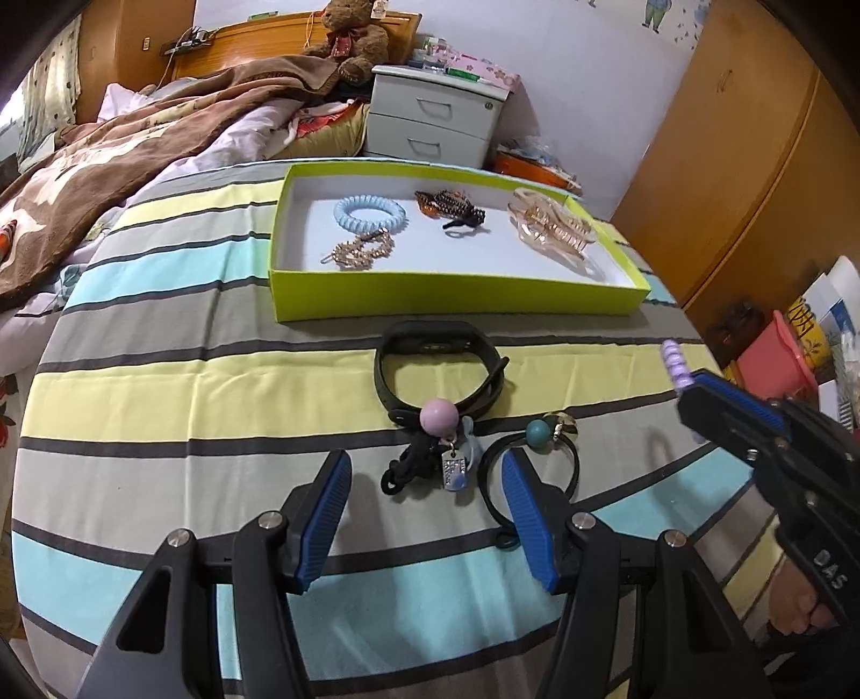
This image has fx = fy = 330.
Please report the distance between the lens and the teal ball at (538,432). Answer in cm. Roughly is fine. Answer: 15 cm or so.
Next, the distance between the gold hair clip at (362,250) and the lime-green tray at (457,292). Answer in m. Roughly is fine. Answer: Roughly 0.08 m.
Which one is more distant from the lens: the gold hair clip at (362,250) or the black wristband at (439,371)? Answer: It would be the gold hair clip.
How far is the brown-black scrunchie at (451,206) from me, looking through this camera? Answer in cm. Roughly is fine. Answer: Close to 25 cm.
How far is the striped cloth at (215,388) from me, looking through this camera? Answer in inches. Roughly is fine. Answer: Estimated at 5 in.
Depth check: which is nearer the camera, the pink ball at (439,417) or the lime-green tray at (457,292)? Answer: The pink ball is closer to the camera.
